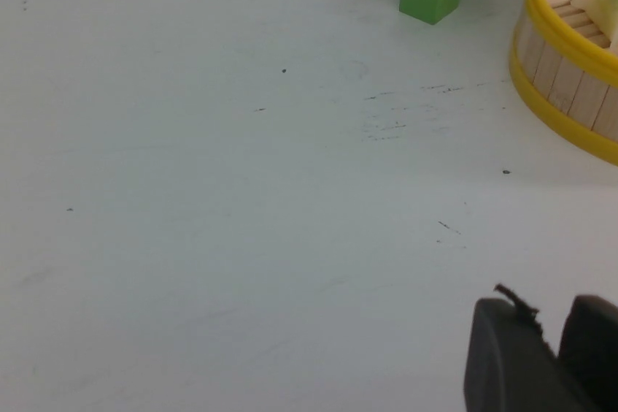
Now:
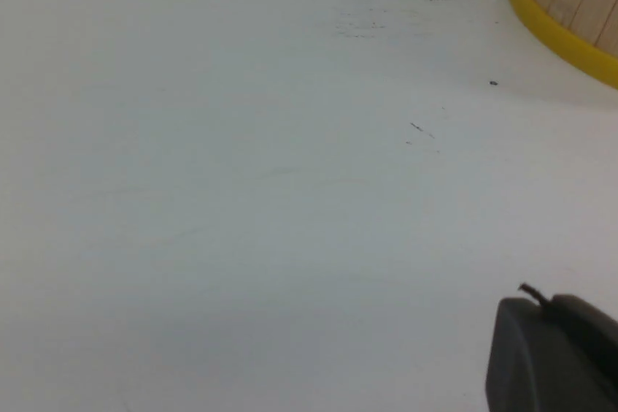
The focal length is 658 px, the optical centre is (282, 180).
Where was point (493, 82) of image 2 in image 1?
[506, 170]
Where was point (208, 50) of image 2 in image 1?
[259, 170]
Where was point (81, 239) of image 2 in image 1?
[186, 365]
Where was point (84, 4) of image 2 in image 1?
[149, 137]
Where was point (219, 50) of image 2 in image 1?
[269, 167]
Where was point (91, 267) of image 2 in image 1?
[199, 390]
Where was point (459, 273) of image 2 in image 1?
hidden
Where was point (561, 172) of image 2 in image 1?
[572, 256]
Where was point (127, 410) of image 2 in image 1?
out of view
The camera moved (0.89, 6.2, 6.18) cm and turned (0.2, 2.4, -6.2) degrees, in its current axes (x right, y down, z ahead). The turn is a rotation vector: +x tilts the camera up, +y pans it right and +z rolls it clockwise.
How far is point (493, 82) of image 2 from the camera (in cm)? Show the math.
Same point in image 1: (506, 170)
Lens distortion: small
Corrected for the turn = (506, 170) rotated by (-0.2, -2.4, 6.2) degrees = (475, 195)
Parallax in y = 195 - 82 = 113 px
Pixels from centre = 195 - 180 = 15 px
Depth = (focal length * move down - pixels from centre * move ahead) / parallax = (658 * 6.2 - 15 * 6.18) / 113 = (4079.6 - 92.7) / 113 = 3986.9 / 113 = 35.3 cm
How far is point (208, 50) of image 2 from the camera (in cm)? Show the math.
Same point in image 1: (259, 170)
Lens distortion: small
Corrected for the turn = (259, 170) rotated by (-0.2, -2.4, 6.2) degrees = (232, 168)
Parallax in y = 168 - 50 = 118 px
Pixels from centre = 168 - 180 = -12 px
Depth = (focal length * move down - pixels from centre * move ahead) / parallax = (658 * 6.2 - (-12) * 6.18) / 118 = (4079.6 - (-74.16)) / 118 = 4153.76 / 118 = 35.2 cm
